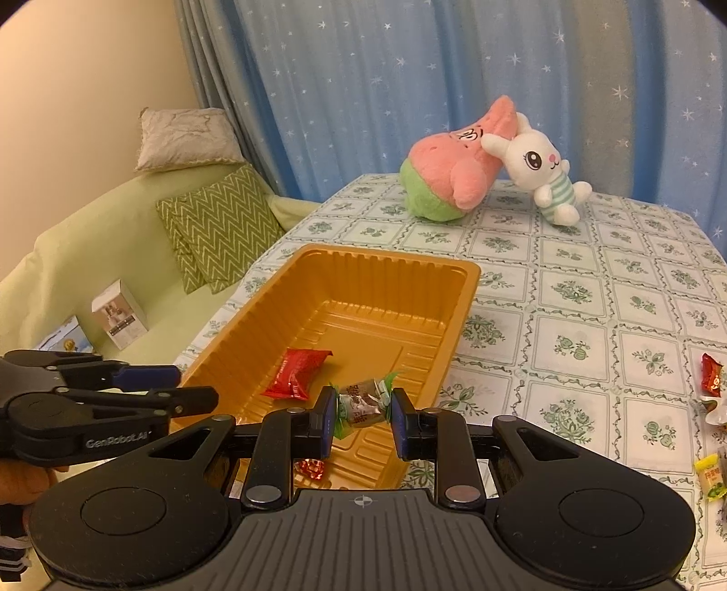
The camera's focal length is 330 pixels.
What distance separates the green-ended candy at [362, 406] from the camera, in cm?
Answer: 13.6
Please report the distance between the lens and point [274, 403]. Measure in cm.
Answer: 31.8
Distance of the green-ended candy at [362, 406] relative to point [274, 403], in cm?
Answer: 20.8
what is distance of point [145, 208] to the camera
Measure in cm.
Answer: 101.7
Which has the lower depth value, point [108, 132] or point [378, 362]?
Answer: point [378, 362]
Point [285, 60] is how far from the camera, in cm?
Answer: 94.9
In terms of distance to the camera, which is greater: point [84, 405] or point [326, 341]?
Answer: point [326, 341]
